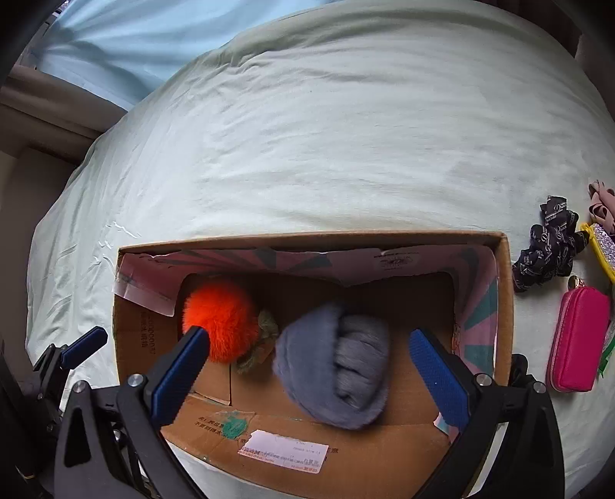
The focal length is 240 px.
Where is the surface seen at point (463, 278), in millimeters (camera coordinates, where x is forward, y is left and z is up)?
(139, -109, -12)

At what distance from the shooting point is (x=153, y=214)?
1.019 ft

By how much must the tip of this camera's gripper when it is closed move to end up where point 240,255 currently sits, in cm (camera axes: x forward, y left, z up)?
(2.6, 4.7, 4.0)

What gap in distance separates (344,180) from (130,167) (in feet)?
1.573

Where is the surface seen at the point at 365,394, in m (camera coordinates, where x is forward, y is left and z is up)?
(0.138, -0.039, -0.089)

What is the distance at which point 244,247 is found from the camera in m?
0.136

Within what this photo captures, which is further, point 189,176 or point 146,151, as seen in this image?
point 146,151

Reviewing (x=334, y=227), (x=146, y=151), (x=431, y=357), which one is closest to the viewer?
(x=431, y=357)

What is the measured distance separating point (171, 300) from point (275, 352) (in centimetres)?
13.1

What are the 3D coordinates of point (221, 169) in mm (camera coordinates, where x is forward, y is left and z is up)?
(270, 109, 117)

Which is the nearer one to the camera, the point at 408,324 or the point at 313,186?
the point at 408,324

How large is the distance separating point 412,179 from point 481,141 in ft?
0.323

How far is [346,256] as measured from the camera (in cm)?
12.7

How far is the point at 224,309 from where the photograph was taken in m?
0.180

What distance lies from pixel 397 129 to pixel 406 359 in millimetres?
217

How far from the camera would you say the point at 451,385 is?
6.7 centimetres

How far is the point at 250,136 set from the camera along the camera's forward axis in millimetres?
263

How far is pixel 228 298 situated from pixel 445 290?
0.582 feet

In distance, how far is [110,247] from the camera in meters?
0.358

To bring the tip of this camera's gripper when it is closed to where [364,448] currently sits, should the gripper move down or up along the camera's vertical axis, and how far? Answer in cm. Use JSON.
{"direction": "down", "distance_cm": 10.2}

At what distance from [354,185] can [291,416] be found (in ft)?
0.737

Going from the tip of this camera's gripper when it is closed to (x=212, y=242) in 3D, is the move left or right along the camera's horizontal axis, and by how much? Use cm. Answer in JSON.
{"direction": "left", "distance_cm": 6.0}

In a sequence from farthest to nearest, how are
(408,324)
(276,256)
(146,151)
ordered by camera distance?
(146,151)
(408,324)
(276,256)

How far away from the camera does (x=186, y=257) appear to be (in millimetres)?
171

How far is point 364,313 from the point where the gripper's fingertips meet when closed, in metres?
0.072

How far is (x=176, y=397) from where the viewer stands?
69 mm
